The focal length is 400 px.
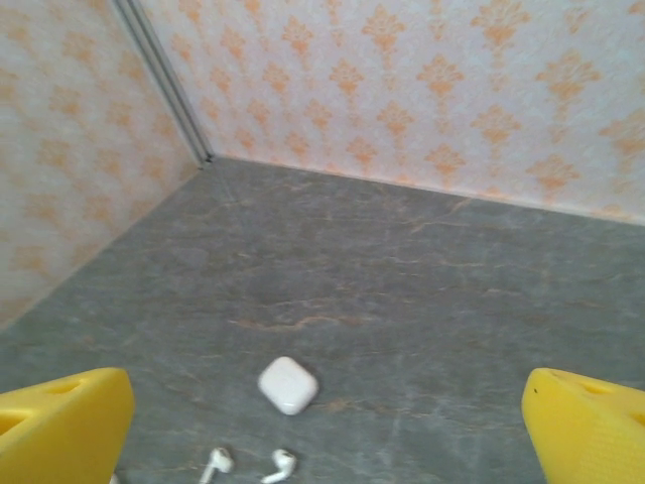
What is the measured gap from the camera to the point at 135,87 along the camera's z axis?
2.550ft

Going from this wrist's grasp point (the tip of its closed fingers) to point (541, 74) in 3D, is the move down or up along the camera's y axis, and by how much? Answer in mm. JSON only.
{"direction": "up", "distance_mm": 217}

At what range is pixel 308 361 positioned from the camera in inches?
16.90

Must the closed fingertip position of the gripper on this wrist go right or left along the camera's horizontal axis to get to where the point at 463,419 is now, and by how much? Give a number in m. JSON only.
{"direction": "right", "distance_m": 0.120}

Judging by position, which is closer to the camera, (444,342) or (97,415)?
(97,415)

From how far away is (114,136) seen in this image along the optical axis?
765 millimetres

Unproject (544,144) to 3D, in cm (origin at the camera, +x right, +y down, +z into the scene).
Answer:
(26.8, -11.5, 48.1)

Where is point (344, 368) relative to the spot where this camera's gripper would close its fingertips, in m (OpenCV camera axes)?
(0.018, 0.101, 0.319)

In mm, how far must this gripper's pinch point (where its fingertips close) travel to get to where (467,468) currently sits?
294

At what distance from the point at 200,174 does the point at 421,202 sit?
482 millimetres

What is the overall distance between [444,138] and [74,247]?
697mm

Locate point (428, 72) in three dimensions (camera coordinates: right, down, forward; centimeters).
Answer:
(13.1, -21.4, 50.3)

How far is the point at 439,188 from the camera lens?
24.15 inches

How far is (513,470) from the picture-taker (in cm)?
30.9

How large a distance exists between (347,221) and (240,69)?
345 millimetres

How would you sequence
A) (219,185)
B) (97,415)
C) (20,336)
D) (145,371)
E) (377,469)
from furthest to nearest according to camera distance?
(219,185) → (20,336) → (145,371) → (377,469) → (97,415)

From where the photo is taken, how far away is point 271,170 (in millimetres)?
760

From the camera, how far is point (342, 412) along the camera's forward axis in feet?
1.240

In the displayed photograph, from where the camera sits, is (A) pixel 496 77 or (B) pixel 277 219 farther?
(B) pixel 277 219

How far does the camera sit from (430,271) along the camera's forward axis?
1.566ft

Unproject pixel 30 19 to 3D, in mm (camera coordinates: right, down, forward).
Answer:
(-472, -350, 625)

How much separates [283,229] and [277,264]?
7.6cm

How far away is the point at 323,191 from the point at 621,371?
0.461 m

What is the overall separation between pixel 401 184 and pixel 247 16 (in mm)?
358

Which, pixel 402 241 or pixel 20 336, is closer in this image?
pixel 402 241

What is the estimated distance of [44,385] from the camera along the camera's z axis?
0.080 metres

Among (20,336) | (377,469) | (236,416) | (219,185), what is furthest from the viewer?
(219,185)
